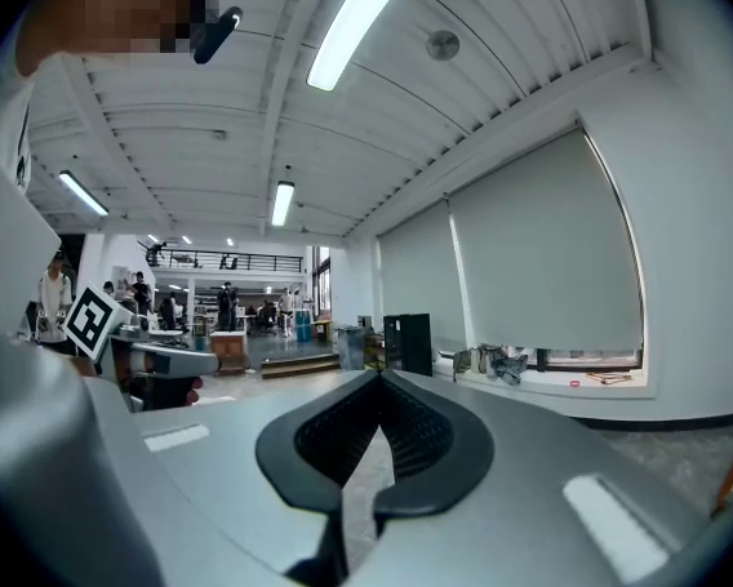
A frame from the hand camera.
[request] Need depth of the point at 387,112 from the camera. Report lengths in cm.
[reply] 139.4 cm
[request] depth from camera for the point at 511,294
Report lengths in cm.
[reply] 168.8 cm
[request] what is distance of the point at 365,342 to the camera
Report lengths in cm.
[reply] 352.1 cm
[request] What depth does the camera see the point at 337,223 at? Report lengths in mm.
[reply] 3942 mm
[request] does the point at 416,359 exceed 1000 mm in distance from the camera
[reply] yes
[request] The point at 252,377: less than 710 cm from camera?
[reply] yes
